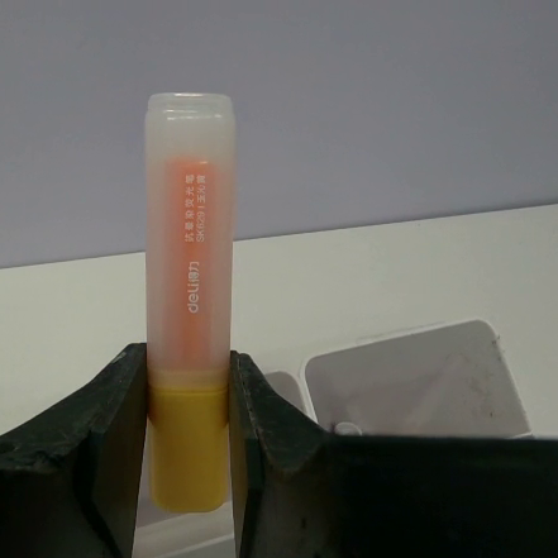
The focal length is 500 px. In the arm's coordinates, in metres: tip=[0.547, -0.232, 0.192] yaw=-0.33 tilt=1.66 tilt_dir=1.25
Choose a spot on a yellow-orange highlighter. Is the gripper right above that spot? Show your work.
Yellow-orange highlighter: at (189, 125)
Where the gripper would land: (187, 363)
Offset right in the picture ≈ -0.005 m
Offset up in the picture ≈ 0.021 m
Picture right, in the arm's axes = (cos(yaw), sin(yaw)) = (cos(-0.33), sin(-0.33)) = (0.946, -0.324)
Picture up, in the arm's axes = (-sin(yaw), cos(yaw)) = (0.324, 0.946)
Move = offset right · picture right + offset up · picture up = -0.005 · (0.946, -0.324) + 0.021 · (0.324, 0.946) = (0.002, 0.021) m
New position = tip + move = (0.547, -0.232) + (0.002, 0.021) = (0.549, -0.211) m
Distance to move = √(0.002² + 0.021²) = 0.021 m
Lined up (within 0.02 m)? 0.021 ≥ 0.02, so no
